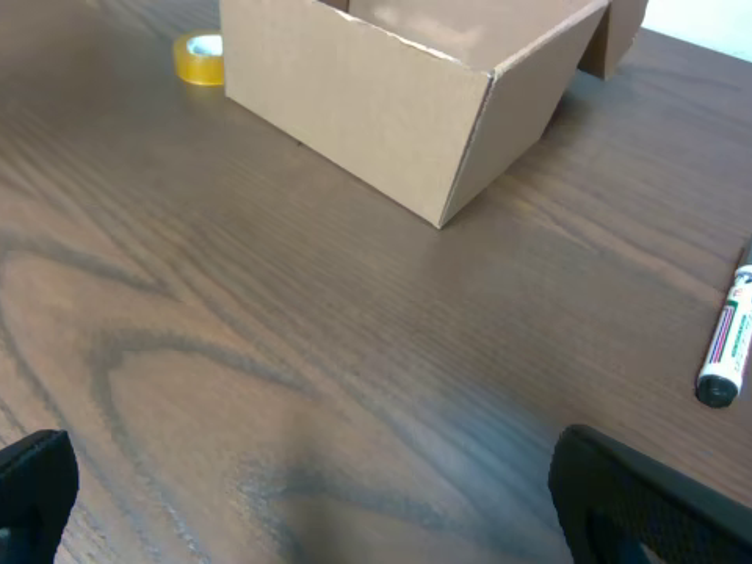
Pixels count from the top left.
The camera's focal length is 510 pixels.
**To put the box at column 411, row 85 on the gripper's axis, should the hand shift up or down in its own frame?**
up

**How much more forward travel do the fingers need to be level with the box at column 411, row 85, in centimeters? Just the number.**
20.8

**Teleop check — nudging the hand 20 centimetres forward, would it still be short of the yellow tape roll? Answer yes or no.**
Yes

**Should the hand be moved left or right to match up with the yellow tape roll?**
left

